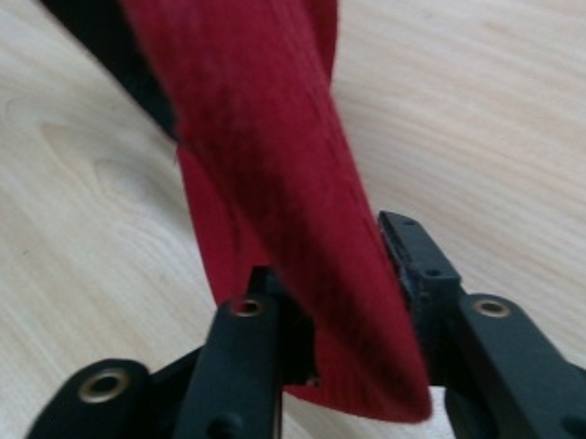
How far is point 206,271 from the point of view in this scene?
0.174 metres

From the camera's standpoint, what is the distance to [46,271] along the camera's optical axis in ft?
0.611

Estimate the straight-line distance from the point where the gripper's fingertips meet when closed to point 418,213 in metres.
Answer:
0.080

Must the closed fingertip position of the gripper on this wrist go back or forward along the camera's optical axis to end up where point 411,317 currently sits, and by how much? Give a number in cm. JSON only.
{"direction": "back", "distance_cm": 3.3}

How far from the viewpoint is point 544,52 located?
0.226 m

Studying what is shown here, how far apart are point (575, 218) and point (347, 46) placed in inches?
6.51

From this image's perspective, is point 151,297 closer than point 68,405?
No

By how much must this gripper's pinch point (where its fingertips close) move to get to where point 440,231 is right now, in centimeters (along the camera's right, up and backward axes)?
(5.1, 0.3, -5.9)

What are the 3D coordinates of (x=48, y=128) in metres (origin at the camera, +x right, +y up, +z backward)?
(-0.147, 0.055, -0.244)

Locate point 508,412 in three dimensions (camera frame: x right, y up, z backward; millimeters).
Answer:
(29, -26, -51)

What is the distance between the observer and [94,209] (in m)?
0.204

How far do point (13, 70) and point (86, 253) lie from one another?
0.598ft

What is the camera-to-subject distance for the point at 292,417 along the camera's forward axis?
5.43 inches

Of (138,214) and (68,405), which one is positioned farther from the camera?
(138,214)

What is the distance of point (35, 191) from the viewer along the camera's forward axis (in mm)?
216

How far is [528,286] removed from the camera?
0.152m

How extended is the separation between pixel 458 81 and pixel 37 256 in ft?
0.779

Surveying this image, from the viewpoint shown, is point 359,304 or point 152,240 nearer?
point 359,304

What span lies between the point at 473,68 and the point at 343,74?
0.076 m

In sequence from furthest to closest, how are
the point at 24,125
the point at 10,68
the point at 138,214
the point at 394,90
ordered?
the point at 10,68 → the point at 24,125 → the point at 394,90 → the point at 138,214

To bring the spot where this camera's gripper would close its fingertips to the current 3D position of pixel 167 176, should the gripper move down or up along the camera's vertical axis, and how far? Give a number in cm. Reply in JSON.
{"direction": "up", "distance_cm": 3.1}

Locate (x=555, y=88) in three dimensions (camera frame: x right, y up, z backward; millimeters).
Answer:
(143, 71, -209)

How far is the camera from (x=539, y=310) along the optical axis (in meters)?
0.147

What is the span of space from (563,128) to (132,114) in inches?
9.34

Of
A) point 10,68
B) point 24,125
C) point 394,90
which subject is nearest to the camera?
point 394,90

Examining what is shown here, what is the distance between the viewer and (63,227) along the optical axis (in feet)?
0.654

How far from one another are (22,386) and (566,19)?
0.346 metres
